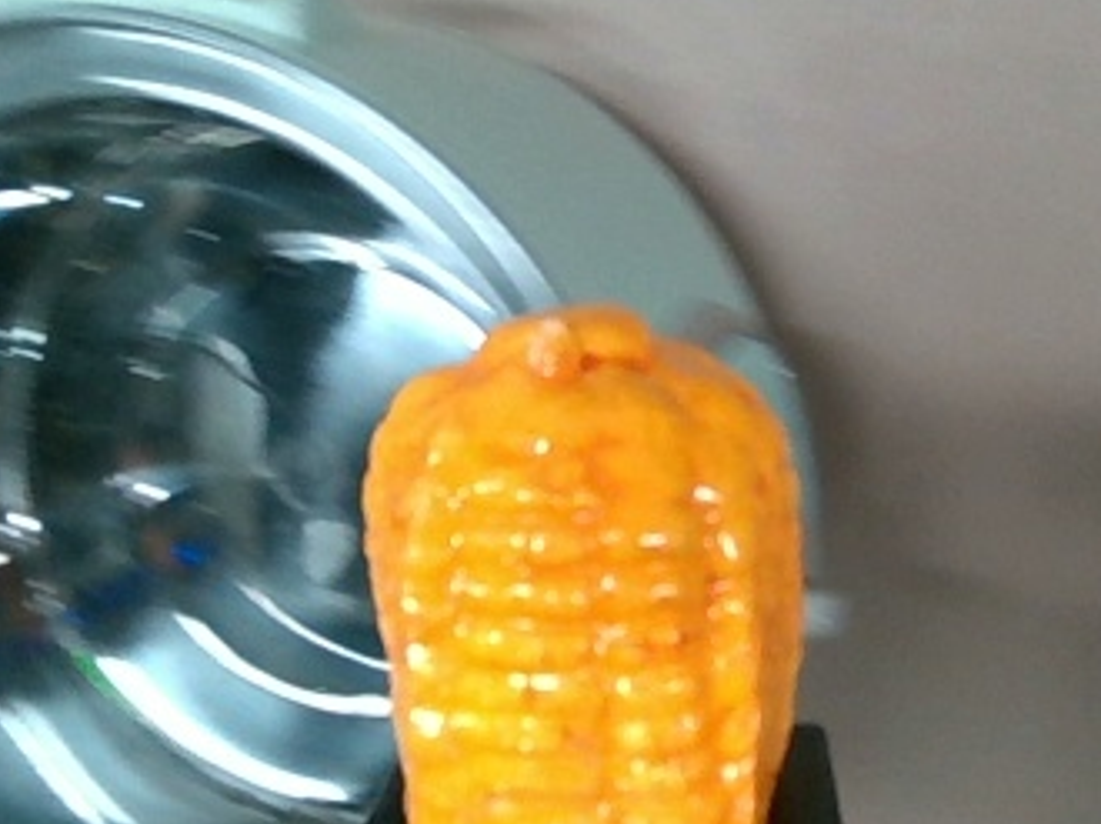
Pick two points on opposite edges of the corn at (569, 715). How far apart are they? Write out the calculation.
Physical size ≈ 3.8 cm
Opposite edges: (397, 720), (791, 709)
Size in pixels = sqrt((791 - 397)^2 + (720 - 709)^2) = 394 px
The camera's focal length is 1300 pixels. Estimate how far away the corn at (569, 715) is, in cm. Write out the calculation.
Depth = focal length * physical size / size in pixels = 1300 * 3.8 / 394 = 12.5 cm
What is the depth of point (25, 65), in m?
0.248
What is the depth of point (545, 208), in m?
0.258
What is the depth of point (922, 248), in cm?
34.8
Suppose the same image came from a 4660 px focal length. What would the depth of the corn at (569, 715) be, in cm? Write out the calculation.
Depth = focal length * physical size / size in pixels = 4660 * 3.8 / 394 = 44.9 cm
